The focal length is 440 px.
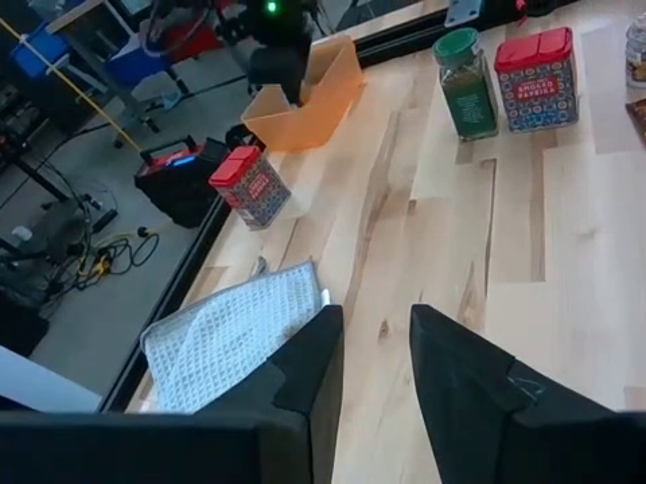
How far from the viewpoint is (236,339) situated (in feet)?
1.364

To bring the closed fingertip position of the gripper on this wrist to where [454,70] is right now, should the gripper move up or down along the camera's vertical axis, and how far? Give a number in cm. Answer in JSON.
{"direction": "up", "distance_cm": 18.9}

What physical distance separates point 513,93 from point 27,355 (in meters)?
2.894

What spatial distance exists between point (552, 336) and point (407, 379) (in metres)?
0.111

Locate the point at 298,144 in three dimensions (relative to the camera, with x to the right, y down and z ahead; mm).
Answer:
(-36, -143, 645)

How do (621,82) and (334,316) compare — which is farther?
(621,82)

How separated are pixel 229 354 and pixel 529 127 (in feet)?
1.239

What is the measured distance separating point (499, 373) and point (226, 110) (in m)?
3.703

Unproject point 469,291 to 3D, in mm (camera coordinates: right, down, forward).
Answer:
(123, 41, 362)

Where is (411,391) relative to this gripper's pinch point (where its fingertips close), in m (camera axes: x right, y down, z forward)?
(0.054, 0.095, 0.221)

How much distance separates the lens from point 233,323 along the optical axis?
17.16 inches

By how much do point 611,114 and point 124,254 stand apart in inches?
110.21

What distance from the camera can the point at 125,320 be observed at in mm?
2275

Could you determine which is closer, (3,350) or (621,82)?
(621,82)

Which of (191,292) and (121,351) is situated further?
(121,351)

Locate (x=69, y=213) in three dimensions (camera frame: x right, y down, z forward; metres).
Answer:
(-1.919, -0.218, 3.350)

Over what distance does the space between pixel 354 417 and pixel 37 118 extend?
228.45 inches

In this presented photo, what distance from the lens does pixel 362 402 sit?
34.3cm

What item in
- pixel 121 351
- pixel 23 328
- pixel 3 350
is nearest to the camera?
pixel 3 350

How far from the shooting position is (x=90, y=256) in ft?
9.744

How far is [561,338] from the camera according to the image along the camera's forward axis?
11.84 inches

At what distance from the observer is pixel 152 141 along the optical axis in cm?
388.8

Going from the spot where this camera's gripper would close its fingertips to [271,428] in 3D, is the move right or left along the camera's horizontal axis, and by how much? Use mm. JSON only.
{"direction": "left", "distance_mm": 18}

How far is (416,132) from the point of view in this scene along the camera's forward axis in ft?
1.773

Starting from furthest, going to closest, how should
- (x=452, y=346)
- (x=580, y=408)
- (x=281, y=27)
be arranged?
(x=281, y=27), (x=452, y=346), (x=580, y=408)

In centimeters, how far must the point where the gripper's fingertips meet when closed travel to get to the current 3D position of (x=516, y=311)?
26.1

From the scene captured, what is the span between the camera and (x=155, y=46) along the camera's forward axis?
338.3 centimetres
